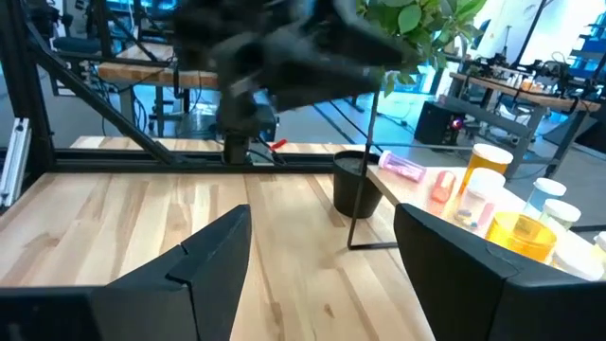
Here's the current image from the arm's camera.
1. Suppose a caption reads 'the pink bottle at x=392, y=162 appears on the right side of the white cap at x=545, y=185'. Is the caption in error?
Yes
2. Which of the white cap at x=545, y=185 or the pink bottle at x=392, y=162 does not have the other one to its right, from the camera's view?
The white cap
